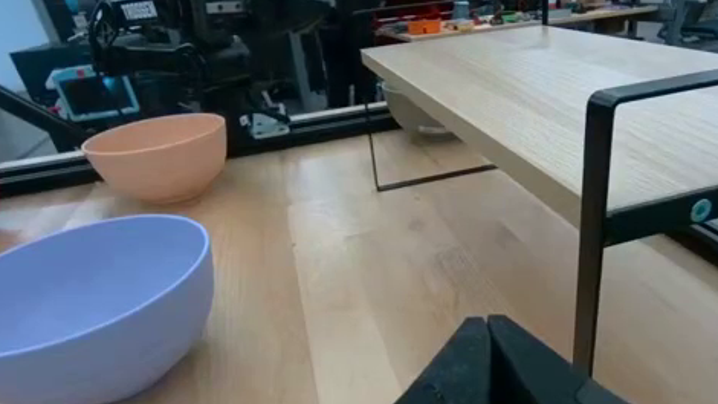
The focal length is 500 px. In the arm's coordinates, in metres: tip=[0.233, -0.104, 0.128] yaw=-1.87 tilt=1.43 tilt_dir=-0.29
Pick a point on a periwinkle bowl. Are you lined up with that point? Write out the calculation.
Periwinkle bowl: at (75, 309)
Going straight down, the gripper lands: below the picture
Offset right in the picture ≈ -0.266 m
Offset up in the picture ≈ 0.187 m
Picture right, in the arm's axes = (cos(yaw), sin(yaw)) = (cos(-1.87), sin(-1.87)) = (-0.295, -0.956)
Picture up, in the arm's axes = (-sin(yaw), cos(yaw)) = (0.956, -0.295)
Move = offset right × picture right + offset up × picture up = -0.266 × (-0.295, -0.956) + 0.187 × (0.956, -0.295) = (0.257, 0.199) m
New position = tip + move = (0.233, -0.104) + (0.257, 0.199) = (0.490, 0.095) m
Length of the move = √(0.257² + 0.199²) = 0.325 m
Lined up (within 0.02 m)? 0.325 ≥ 0.02, so no
